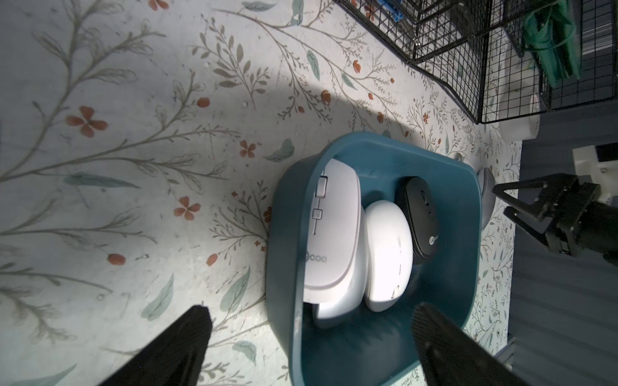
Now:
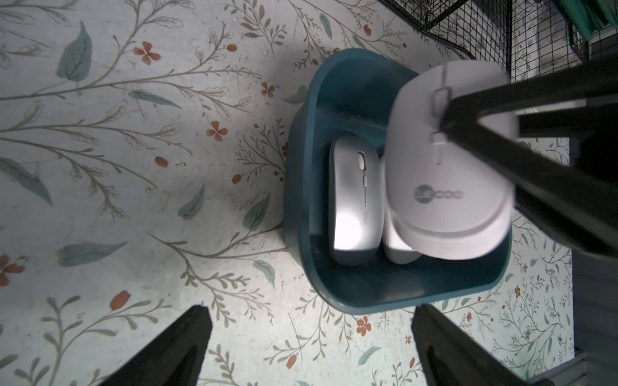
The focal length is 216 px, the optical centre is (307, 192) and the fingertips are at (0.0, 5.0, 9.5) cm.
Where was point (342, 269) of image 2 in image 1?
[325, 333]
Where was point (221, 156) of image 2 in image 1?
[193, 236]
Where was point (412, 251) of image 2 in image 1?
[391, 300]
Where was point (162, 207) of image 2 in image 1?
[120, 313]
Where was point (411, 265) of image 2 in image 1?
[390, 311]
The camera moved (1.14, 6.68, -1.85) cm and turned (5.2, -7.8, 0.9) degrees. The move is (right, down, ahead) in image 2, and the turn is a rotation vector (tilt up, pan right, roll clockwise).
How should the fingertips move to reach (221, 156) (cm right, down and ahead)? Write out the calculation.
Match in image 1: (193, 236)
Lens distortion: small
Corrected for the turn = (193, 236) rotated by (-5.2, 7.8, -0.9) degrees = (227, 255)
Parallax in y = 255 - 156 = 99 px
Pixels from centre = 255 - 192 = 63 px
Depth = (focal length * move down - pixels from centre * move ahead) / parallax = (216 * 6.68 - 63 * (-1.85)) / 99 = (1442.88 - (-116.55)) / 99 = 1559.43 / 99 = 15.8 cm
Right of the camera = (x - centre x) * depth / focal length = (221 - 307) * 15.8 / 216 = -6.3 cm
Down from the camera = (y - centre y) * depth / focal length = (156 - 192) * 15.8 / 216 = -2.6 cm
Offset = (right, down, depth) - fingertips = (-6.3, -2.6, 15.8) - (0.0, 5.0, 9.5) = (-6.3, -7.6, 6.3) cm
Would closing now pinch that exact spot? no
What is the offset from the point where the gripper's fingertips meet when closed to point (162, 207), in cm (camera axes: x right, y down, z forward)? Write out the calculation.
Match in image 1: (120, 313)
Lens distortion: small
Corrected for the turn = (120, 313) rotated by (-5.2, 7.8, -0.9) degrees = (160, 329)
Parallax in y = 329 - 207 = 122 px
Pixels from centre = 329 - 192 = 137 px
Depth = (focal length * move down - pixels from centre * move ahead) / parallax = (216 * 6.68 - 137 * (-1.85)) / 122 = (1442.88 - (-253.45)) / 122 = 1696.33 / 122 = 13.9 cm
Right of the camera = (x - centre x) * depth / focal length = (162 - 307) * 13.9 / 216 = -9.3 cm
Down from the camera = (y - centre y) * depth / focal length = (207 - 192) * 13.9 / 216 = 1.0 cm
Offset = (right, down, depth) - fingertips = (-9.3, 1.0, 13.9) - (0.0, 5.0, 9.5) = (-9.3, -4.0, 4.4) cm
Would closing now pinch that exact spot? no
